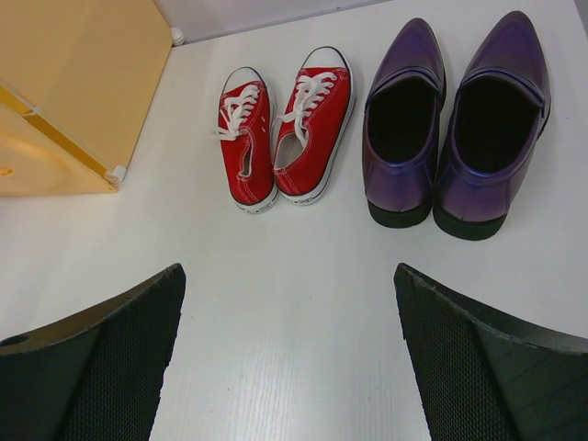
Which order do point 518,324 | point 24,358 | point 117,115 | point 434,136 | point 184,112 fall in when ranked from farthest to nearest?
point 184,112, point 117,115, point 434,136, point 518,324, point 24,358

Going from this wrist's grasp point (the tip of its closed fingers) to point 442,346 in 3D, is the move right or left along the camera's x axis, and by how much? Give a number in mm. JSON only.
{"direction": "right", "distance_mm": 44}

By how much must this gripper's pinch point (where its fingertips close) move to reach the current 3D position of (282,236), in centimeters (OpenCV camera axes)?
(-1.0, -0.2, 30.3)

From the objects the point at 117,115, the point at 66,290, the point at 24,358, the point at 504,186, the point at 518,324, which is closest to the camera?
the point at 24,358

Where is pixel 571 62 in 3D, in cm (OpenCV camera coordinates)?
(34.6, -19.8, 44.1)

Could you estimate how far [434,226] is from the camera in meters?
0.400

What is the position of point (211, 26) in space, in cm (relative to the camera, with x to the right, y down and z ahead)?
(-16.0, -38.8, 70.7)

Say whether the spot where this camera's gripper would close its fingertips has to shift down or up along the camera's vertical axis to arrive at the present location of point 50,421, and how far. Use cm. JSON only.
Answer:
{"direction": "down", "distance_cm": 1.7}

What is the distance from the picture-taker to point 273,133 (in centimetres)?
52.4

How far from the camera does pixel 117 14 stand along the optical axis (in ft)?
1.891

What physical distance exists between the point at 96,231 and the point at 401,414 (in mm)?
490

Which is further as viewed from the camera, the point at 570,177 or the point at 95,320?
the point at 570,177

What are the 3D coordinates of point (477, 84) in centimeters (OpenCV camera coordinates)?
(18.5, -13.8, 35.6)

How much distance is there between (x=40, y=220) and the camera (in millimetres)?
607

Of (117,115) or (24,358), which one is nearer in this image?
(24,358)

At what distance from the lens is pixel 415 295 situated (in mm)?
122

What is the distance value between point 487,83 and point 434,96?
5.1 centimetres

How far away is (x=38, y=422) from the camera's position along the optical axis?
65 mm

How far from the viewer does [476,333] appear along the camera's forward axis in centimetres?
8.2

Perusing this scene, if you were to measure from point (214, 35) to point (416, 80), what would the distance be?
0.493 metres

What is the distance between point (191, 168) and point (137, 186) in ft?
0.322

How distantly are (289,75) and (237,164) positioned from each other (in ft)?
0.696

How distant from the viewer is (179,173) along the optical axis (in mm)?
556

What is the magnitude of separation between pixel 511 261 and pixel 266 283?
264 mm

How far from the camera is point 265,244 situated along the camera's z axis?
45.5cm

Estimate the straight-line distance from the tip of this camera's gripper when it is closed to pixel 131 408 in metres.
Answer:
0.073
